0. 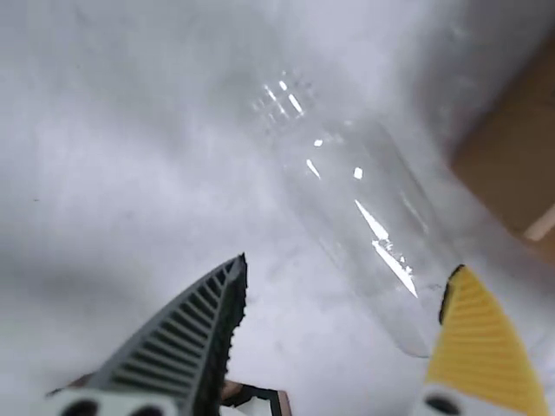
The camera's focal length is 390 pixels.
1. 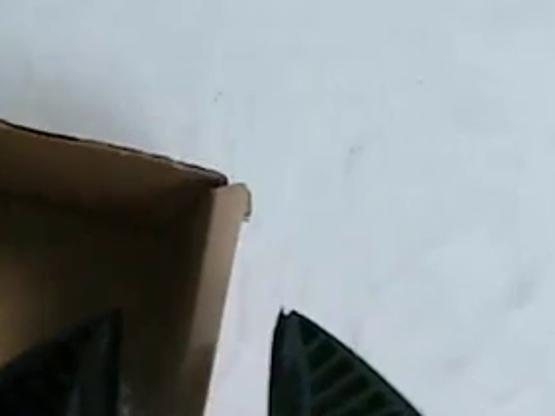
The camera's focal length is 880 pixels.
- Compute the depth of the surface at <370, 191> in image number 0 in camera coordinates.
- 15.8 cm
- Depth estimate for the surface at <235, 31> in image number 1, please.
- 21.9 cm
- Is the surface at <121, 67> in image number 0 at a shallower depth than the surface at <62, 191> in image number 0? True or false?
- True
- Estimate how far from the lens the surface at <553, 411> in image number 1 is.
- 20.3 cm
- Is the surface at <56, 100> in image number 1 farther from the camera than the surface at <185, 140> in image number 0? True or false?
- True
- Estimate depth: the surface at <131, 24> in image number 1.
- 21.6 cm
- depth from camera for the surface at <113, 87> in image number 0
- 14.0 cm
